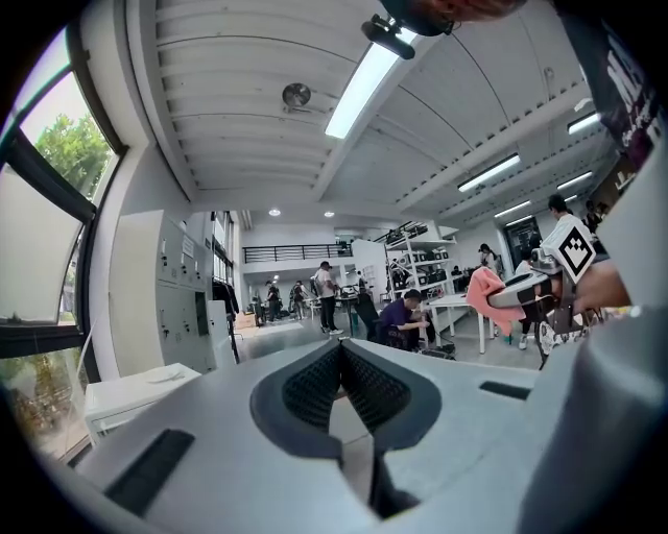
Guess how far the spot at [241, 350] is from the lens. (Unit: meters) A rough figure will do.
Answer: 2.5
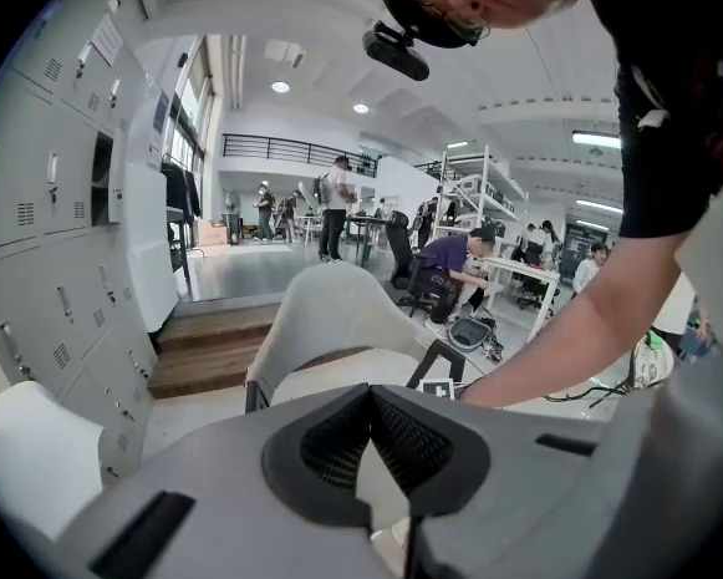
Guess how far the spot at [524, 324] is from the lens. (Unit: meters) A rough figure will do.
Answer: 2.0
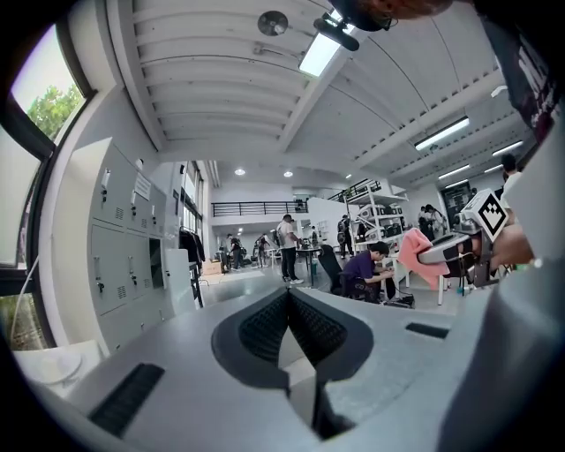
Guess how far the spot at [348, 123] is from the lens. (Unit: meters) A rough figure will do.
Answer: 1.7
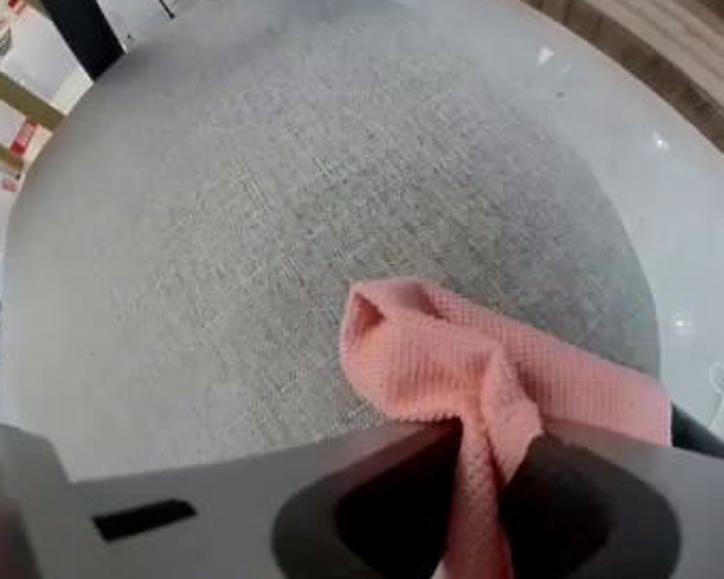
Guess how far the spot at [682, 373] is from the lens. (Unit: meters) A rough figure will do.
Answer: 0.4
